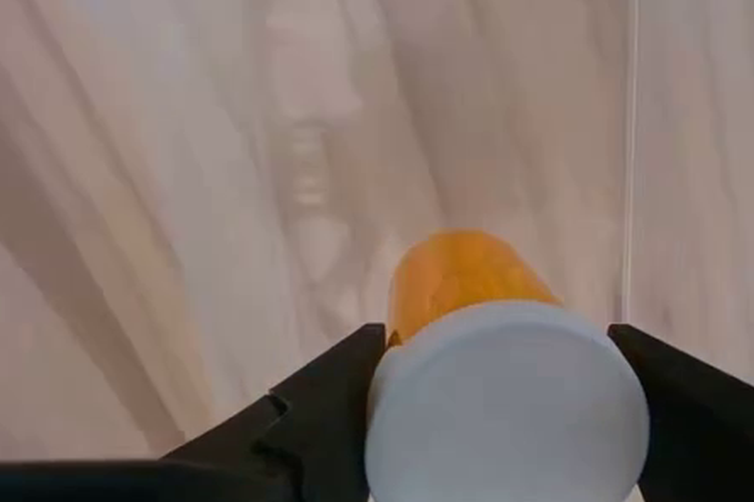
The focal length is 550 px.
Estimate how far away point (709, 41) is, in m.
0.18
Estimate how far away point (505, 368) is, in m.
0.08
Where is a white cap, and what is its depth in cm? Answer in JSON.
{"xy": [507, 441], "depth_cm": 8.1}
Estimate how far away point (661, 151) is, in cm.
18.6
